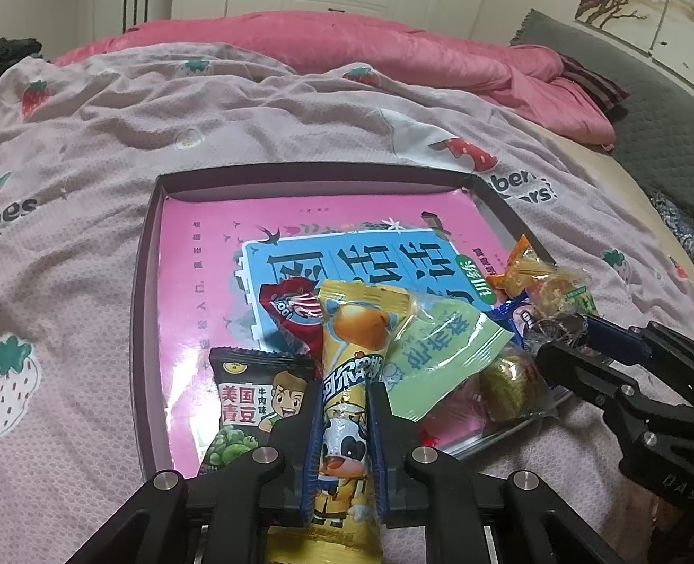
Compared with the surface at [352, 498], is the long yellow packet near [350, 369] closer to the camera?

no

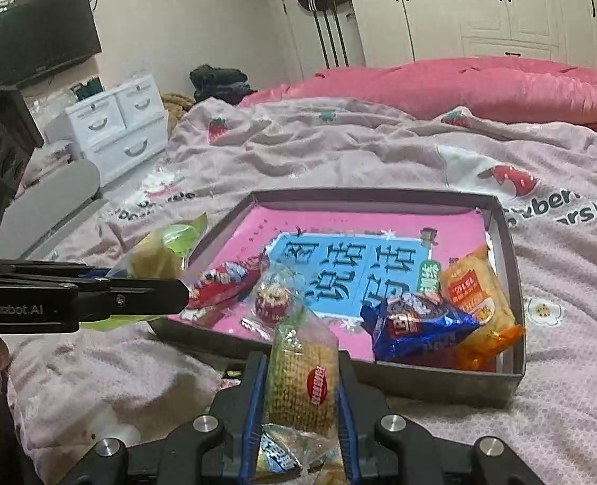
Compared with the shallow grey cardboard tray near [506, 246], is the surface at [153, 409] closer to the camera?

yes

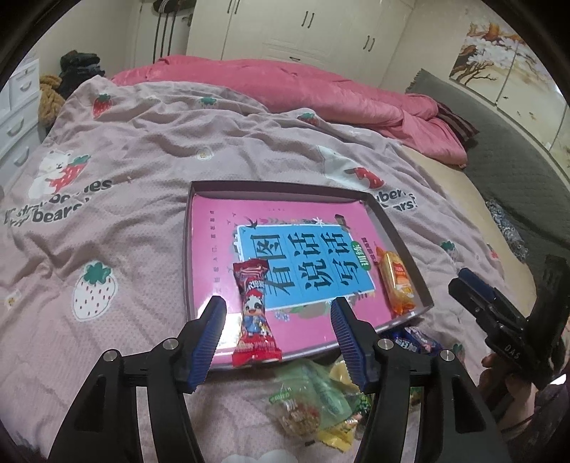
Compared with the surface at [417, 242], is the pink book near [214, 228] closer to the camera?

yes

